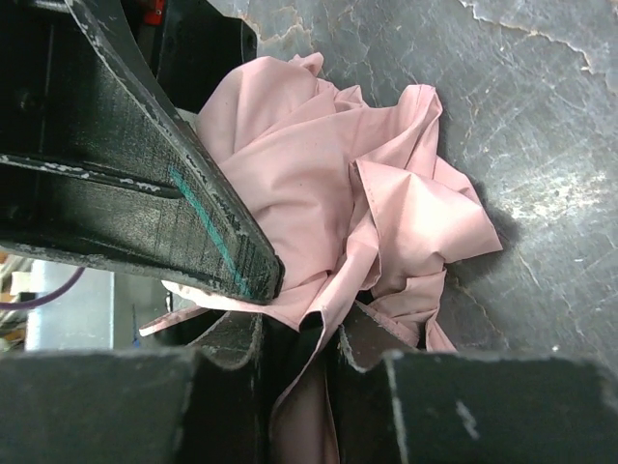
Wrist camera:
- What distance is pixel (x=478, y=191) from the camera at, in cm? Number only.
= 13.5
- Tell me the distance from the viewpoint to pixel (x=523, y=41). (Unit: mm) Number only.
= 129
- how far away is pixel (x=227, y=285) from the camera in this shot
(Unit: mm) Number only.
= 101
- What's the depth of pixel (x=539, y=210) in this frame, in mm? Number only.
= 121
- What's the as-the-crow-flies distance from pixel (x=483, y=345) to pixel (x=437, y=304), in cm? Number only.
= 2.1
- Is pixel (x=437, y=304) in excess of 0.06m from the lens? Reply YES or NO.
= YES.
